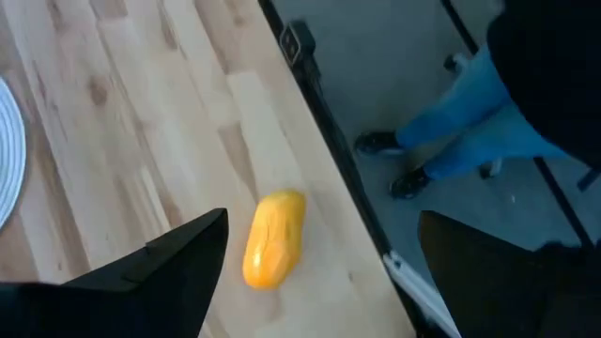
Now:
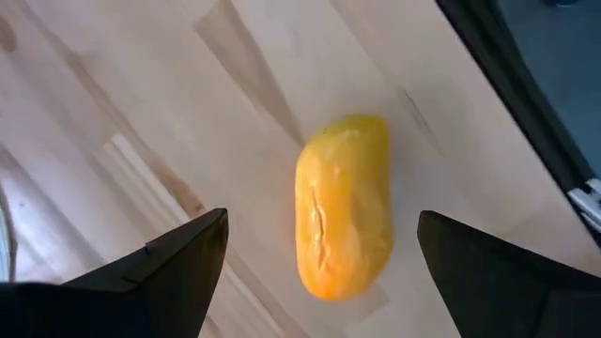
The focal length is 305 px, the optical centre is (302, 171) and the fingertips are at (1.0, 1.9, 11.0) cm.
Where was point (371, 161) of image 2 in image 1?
[296, 211]
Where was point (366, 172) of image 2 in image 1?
[293, 218]
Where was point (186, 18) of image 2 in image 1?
[215, 124]
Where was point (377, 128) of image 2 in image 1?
[301, 199]
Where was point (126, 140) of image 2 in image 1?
[149, 173]
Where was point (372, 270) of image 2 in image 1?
[282, 276]
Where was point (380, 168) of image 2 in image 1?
[299, 217]
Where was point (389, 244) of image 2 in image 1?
[296, 260]
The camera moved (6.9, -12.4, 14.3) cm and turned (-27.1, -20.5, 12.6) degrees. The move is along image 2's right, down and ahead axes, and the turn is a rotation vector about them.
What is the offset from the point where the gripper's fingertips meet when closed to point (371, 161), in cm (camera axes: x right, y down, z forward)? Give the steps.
In image 1: (296, 211)
Lens distortion: small
Without the rotation = (296, 211) rotated by (27.1, 20.5, -12.6) degrees = (406, 46)
Parallax in y = 46 - 161 = -115 px
Pixels from centre = 46 - 171 = -125 px
Depth = (focal length * move down - pixels from centre * move ahead) / parallax = (305 * (-12.4) - (-125) * 14.3) / (-115) = (-3782 - (-1787.5)) / (-115) = -1994.5 / (-115) = 17.3 cm
Right of the camera = (x - centre x) * depth / focal length = (371 - 302) * 17.3 / 305 = 3.9 cm
Down from the camera = (y - centre y) * depth / focal length = (161 - 171) * 17.3 / 305 = -0.6 cm
Offset = (right, down, depth) - fingertips = (3.9, -0.6, 17.3) - (1.0, 1.9, 11.0) = (2.9, -2.5, 6.3) cm
Between the fingers? no
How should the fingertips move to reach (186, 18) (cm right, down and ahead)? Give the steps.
In image 1: (215, 124)
Lens distortion: small
Without the rotation = (215, 124) rotated by (27.1, 20.5, -12.6) degrees = (295, -30)
Parallax in x = 295 - 186 = 109 px
Pixels from centre = 295 - 302 = -7 px
Depth = (focal length * move right - pixels from centre * move ahead) / parallax = (305 * 6.9 - (-7) * 14.3) / 109 = (2104.5 - (-100.1)) / 109 = 2204.6 / 109 = 20.2 cm
Right of the camera: about -7.8 cm
Down from the camera: about -10.3 cm
Offset = (right, down, depth) - fingertips = (-7.8, -10.3, 20.2) - (1.0, 1.9, 11.0) = (-8.8, -12.2, 9.2) cm
Between the fingers? no
